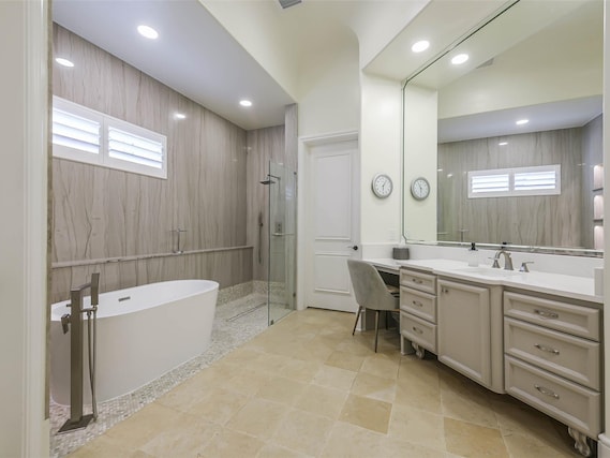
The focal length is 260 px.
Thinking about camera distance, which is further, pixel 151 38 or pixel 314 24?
pixel 314 24

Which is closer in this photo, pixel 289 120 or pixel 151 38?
pixel 151 38

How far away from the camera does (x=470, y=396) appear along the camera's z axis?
1722mm

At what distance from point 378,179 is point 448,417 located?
2247mm

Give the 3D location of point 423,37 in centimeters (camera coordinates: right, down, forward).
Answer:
(110, -175, 230)

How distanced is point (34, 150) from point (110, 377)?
1497 millimetres

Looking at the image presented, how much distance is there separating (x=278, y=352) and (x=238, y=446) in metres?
1.04

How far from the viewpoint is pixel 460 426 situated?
145cm

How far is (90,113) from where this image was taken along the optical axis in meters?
2.45

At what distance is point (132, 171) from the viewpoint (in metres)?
2.84

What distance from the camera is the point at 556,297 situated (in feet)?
4.14

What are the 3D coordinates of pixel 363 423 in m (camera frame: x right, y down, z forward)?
(0.35, 1.14, 1.50)

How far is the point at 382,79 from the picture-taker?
2.97 m

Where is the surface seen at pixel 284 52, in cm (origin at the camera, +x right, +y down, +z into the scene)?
(-24, -221, 322)

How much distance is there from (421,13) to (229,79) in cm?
204

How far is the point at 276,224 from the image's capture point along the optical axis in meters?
3.34

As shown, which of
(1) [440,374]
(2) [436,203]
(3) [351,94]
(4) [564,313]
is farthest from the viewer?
(3) [351,94]

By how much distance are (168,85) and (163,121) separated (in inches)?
17.3

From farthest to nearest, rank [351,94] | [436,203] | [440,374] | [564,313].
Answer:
1. [351,94]
2. [436,203]
3. [440,374]
4. [564,313]

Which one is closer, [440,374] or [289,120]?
[440,374]

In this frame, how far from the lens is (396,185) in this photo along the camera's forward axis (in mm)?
3031

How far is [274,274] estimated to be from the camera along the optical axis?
3454 millimetres

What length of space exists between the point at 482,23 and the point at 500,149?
106 cm
